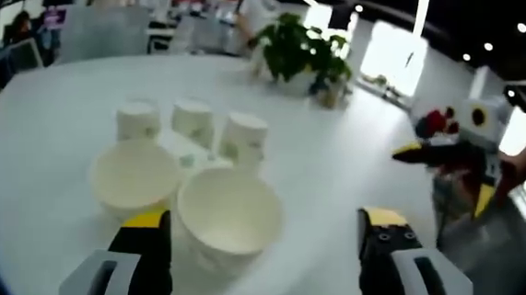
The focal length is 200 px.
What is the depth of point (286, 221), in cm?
21.4
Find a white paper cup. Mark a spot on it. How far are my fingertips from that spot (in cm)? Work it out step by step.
Where the fingertips would meet: at (254, 204), depth: about 12.4 cm
White paper cup: at (193, 114), depth: about 22.3 cm
Ahead = object depth - fingertip depth = 22.3 - 12.4 = 9.9 cm
Right of the fingertips: about -7.3 cm
Down from the fingertips: about -6.7 cm
Straight-line distance = sqrt(ahead^2 + right^2 + down^2) = sqrt(9.9^2 + (-7.3)^2 + (-6.7)^2) = 14.0 cm
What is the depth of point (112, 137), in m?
0.253
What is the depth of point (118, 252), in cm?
5.3
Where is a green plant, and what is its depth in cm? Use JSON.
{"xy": [296, 49], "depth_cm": 61.0}
